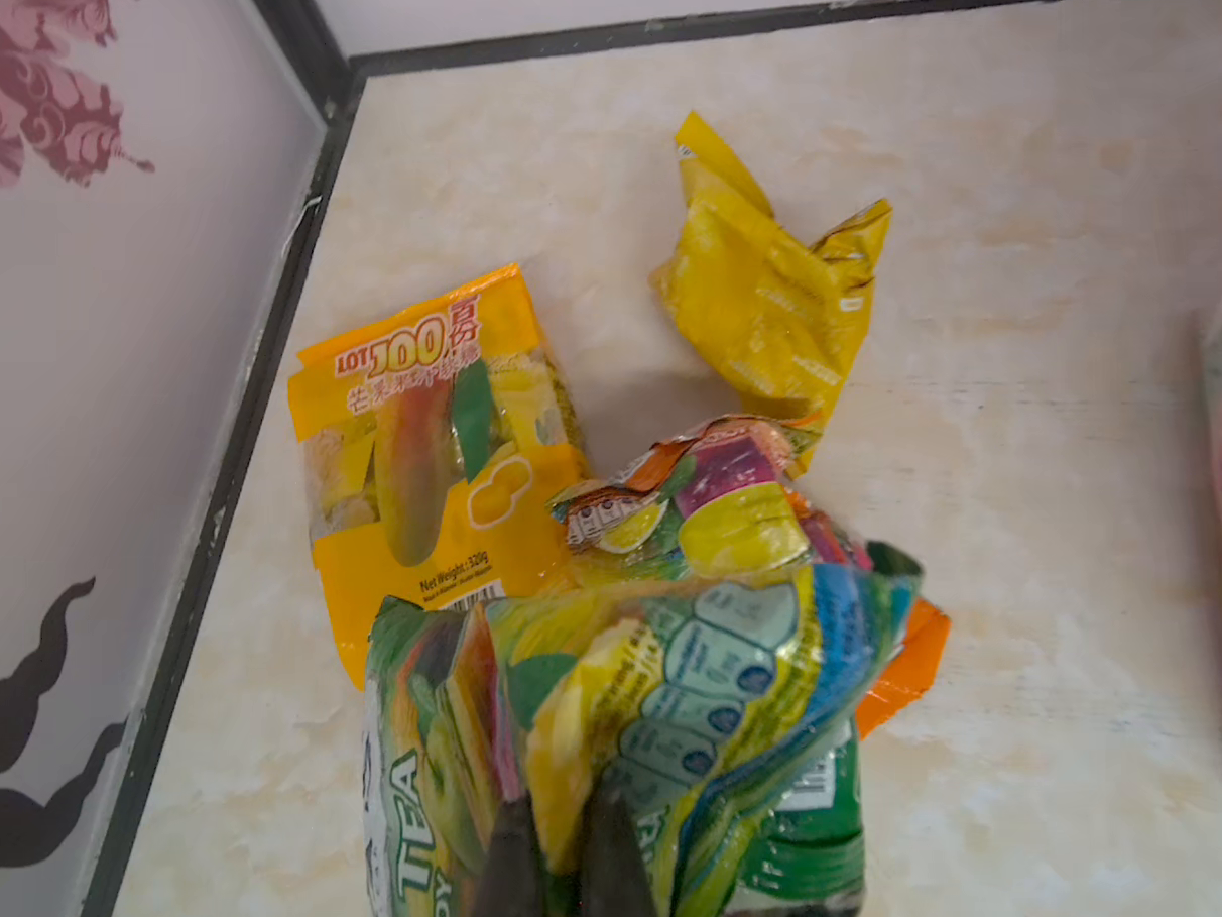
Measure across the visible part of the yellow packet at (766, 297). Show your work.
Physical size ≈ 8.8 cm
Opposite edges: (674, 255), (861, 340)
Apparent size = √((861 − 674)² + (340 − 255)²) = 205 px
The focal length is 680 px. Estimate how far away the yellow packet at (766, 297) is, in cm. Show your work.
Distance = focal length × physical size / apparent size = 680 × 8.8 / 205 = 29.2 cm
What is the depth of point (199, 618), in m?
0.380
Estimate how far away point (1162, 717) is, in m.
0.265
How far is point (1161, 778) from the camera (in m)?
0.259
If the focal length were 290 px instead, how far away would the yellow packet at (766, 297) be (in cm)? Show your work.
Distance = focal length × physical size / apparent size = 290 × 8.8 / 205 = 12.4 cm
